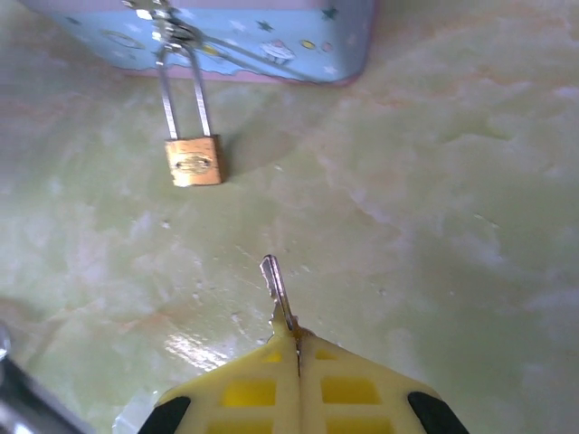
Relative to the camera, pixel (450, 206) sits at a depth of 15.8 centimetres.
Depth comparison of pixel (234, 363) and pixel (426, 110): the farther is pixel (426, 110).
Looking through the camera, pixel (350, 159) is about 17.6 centimetres away.
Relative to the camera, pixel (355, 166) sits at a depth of 17.5 centimetres.
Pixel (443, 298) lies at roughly 15.2 centimetres from the camera.
